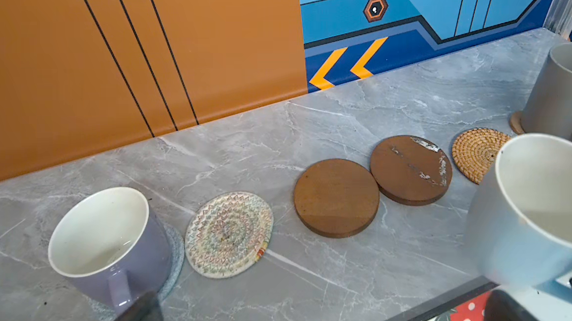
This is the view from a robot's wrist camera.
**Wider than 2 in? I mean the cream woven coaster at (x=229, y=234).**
Yes

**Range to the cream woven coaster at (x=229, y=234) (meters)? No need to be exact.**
It's 0.39 m away.

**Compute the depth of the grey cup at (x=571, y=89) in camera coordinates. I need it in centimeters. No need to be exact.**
Depth: 41 cm.

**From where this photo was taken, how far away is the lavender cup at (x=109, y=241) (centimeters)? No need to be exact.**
Maybe 37 cm.

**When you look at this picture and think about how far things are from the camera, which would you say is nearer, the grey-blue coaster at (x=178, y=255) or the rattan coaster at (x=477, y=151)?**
Going with the grey-blue coaster.

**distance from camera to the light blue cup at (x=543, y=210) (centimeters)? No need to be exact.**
27 cm.

